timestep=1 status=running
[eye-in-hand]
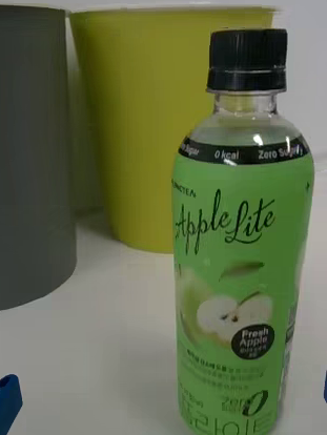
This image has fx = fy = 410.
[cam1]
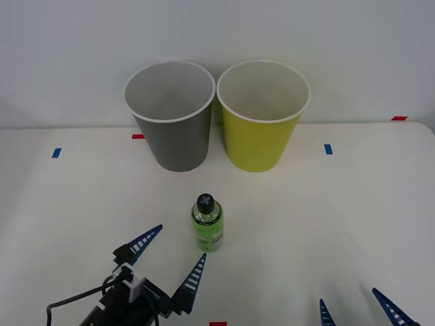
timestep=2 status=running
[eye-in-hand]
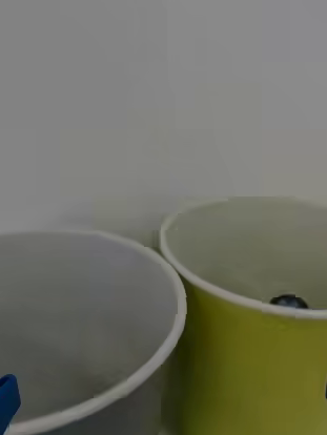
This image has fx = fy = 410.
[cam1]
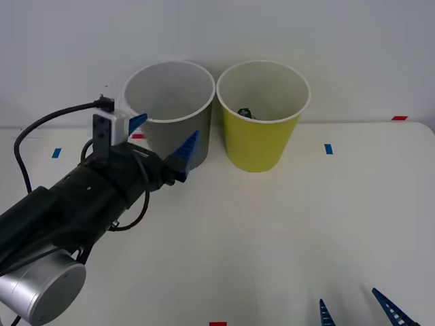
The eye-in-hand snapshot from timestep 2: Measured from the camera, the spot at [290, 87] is 43.8 centimeters away.
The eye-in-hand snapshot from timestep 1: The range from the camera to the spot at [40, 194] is 34.1 centimeters.
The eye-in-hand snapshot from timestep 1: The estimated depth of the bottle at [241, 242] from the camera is 16.6 centimeters.
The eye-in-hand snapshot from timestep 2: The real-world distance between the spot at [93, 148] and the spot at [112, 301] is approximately 13.8 centimeters.
